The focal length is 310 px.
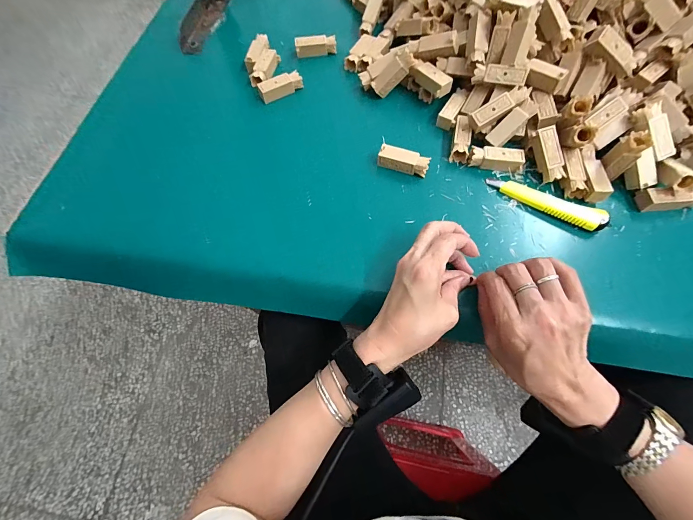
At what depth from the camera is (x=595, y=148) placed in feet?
1.21

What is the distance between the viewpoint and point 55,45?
158.5 cm

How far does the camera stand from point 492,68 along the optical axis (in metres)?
0.38

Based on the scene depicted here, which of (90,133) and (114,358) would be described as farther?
(114,358)

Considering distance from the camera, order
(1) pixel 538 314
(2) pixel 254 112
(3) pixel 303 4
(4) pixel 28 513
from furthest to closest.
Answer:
1. (4) pixel 28 513
2. (3) pixel 303 4
3. (2) pixel 254 112
4. (1) pixel 538 314

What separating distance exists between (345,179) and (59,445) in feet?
3.92

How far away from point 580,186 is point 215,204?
0.43 m

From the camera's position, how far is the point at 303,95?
0.47 meters

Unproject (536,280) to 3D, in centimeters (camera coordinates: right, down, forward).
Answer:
(16.2, 1.7, 26.8)

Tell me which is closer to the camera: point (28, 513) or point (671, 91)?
point (671, 91)

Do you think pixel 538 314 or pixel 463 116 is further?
pixel 463 116

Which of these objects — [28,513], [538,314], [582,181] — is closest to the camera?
[538,314]

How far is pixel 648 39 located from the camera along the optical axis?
376 mm

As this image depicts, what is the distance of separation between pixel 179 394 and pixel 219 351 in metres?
0.17

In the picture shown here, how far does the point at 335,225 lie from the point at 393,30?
322 mm

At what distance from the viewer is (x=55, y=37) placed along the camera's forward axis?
63.25 inches

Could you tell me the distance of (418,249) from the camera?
0.29 meters

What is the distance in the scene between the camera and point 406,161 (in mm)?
372

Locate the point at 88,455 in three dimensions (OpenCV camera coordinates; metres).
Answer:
(-0.751, 0.570, 0.912)

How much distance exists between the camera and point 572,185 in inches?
14.06

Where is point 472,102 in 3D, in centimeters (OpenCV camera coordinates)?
(16.1, -20.1, 40.2)

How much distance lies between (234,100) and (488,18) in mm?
364

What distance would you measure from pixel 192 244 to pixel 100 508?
98.3 cm
